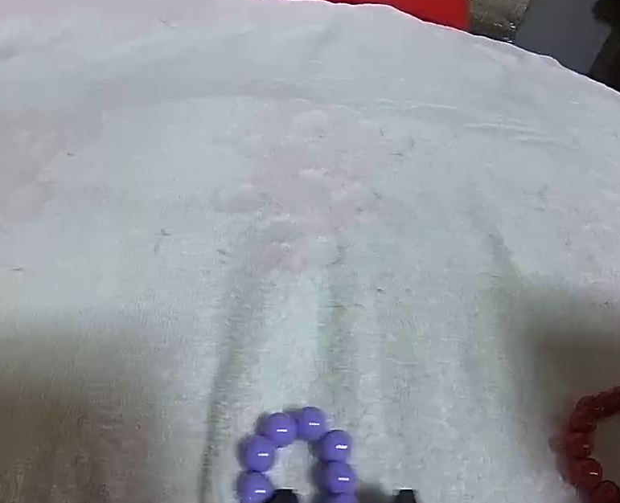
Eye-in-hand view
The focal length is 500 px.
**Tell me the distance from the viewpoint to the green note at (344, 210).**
There isn't a green note in this view.

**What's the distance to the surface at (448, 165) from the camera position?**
25.5cm

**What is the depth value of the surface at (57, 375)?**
13.5cm

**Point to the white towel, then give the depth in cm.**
(382, 190), 22.6cm

